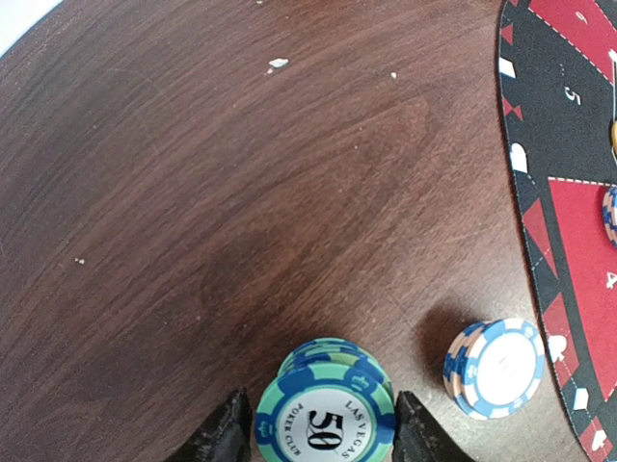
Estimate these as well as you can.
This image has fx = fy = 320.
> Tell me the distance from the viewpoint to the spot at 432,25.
0.147 metres.
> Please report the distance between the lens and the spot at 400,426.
0.075 metres.
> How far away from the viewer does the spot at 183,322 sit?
0.117 metres.
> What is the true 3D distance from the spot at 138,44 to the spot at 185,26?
0.028 metres.
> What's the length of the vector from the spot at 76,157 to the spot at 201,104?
0.068 metres.
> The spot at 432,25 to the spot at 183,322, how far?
0.195 metres.
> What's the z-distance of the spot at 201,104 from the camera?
0.131 metres.
